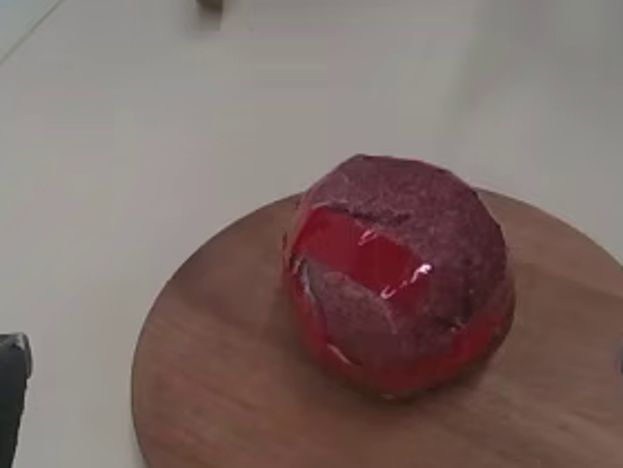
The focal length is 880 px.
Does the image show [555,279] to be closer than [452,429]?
No

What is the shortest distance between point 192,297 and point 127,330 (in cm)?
2.3

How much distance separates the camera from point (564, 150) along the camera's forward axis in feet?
1.00

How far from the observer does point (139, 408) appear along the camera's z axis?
0.23m

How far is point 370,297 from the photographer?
194mm

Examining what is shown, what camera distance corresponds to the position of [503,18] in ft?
1.21

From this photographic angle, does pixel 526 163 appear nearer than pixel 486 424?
No

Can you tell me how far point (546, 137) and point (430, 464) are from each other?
0.474 feet

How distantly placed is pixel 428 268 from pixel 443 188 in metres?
0.02

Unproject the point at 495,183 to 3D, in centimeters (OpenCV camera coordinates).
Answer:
(6.0, -1.6, 29.4)

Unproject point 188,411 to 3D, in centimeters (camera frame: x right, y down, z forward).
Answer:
(-3.2, 4.6, 22.4)

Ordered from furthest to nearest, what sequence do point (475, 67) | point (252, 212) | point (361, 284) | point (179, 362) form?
point (475, 67)
point (252, 212)
point (179, 362)
point (361, 284)

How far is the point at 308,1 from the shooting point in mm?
389

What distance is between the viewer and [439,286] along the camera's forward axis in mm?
192

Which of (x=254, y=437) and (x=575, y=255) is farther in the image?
(x=575, y=255)

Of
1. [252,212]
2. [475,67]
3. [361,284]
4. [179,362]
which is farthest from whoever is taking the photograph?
[475,67]

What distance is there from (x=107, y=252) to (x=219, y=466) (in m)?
0.10

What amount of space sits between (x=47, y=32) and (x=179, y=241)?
160mm

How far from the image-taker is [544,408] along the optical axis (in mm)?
218

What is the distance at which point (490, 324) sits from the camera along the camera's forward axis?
7.92 inches

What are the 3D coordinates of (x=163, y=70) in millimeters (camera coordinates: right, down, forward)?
(-60, -66, 360)

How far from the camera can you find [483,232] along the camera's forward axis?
0.20 meters

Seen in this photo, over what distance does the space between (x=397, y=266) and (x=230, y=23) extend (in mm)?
218
